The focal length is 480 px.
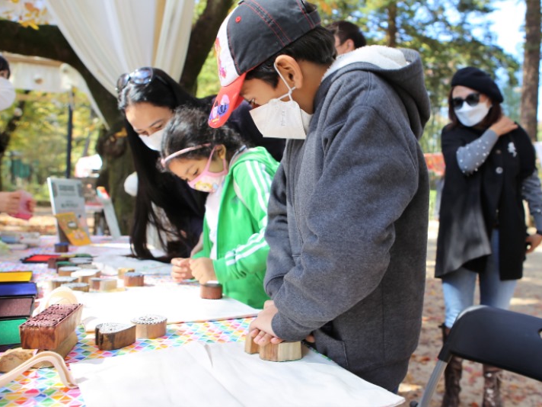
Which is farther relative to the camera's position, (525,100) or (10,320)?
(525,100)

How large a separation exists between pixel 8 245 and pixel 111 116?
2.46 m

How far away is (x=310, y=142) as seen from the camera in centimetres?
109

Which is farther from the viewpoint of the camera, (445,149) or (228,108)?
(445,149)

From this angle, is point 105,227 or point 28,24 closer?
point 28,24

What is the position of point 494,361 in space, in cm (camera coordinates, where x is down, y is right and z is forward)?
(43, 60, 131)

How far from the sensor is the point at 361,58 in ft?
3.46

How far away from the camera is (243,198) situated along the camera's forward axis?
1.71 m

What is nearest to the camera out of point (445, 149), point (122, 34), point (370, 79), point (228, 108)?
point (370, 79)

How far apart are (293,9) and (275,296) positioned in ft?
2.13

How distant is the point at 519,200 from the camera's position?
9.09ft

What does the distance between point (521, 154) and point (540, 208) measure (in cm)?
38

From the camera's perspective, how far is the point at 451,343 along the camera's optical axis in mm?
1417

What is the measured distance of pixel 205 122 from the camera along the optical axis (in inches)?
77.4

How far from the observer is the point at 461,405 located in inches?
127

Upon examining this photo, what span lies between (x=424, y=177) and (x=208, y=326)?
0.68 meters

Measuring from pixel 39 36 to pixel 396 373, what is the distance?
484cm

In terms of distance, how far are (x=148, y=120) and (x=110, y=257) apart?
78 centimetres

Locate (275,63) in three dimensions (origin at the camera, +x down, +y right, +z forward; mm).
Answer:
(-318, 11, 1088)

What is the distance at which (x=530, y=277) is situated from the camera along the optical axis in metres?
7.74

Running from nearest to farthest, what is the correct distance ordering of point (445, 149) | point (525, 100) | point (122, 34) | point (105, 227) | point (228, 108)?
point (228, 108) → point (445, 149) → point (122, 34) → point (105, 227) → point (525, 100)

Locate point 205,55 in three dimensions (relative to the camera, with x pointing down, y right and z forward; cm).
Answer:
(-149, -66, 479)

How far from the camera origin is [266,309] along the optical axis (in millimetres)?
1135
